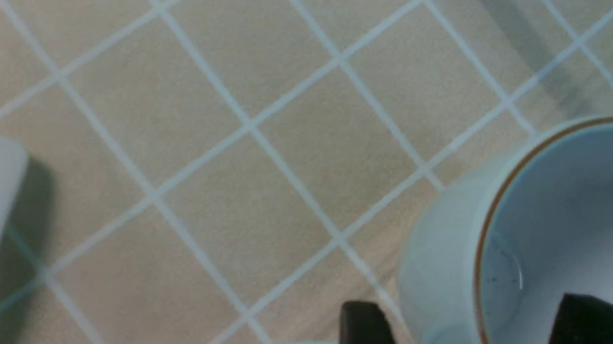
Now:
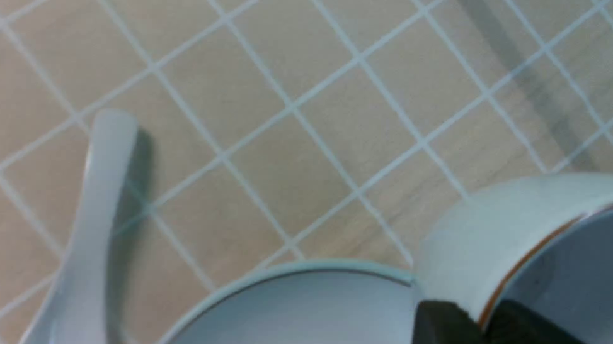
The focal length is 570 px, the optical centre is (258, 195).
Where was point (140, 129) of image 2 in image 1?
[33, 162]
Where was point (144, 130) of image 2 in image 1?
[41, 163]
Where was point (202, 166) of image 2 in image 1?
[125, 210]
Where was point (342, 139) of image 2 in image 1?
[317, 168]
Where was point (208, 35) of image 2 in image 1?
[132, 31]
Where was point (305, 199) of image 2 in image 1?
[269, 251]
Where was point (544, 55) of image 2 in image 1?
[578, 51]
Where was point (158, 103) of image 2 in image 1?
[61, 125]
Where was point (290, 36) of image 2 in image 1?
[244, 31]
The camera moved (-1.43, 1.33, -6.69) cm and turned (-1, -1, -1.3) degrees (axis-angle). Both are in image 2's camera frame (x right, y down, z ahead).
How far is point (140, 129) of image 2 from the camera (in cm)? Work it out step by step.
In image 1: (33, 162)
Lens distortion: small
Corrected for the turn = (33, 162) rotated by (1, 1, 1.3) degrees = (45, 147)
Shift in x = 45 - 140 = -95 px
Pixels from centre = 45 - 258 = -213 px
Depth = (focal length * move right - pixels from centre * move ahead) / shift = (570 * (-1.43) - (-213) * (-6.69)) / (-95) = (-815.1 - 1424.97) / (-95) = -2240.07 / (-95) = 23.6 cm
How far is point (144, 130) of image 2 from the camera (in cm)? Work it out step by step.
In image 1: (41, 163)
Lens distortion: small
Corrected for the turn = (41, 163) rotated by (1, 1, 1.3) degrees = (53, 148)
Shift in x = 53 - 144 = -91 px
Pixels from centre = 53 - 258 = -205 px
Depth = (focal length * move right - pixels from centre * move ahead) / shift = (570 * (-1.43) - (-205) * (-6.69)) / (-91) = (-815.1 - 1371.45) / (-91) = -2186.55 / (-91) = 24.0 cm
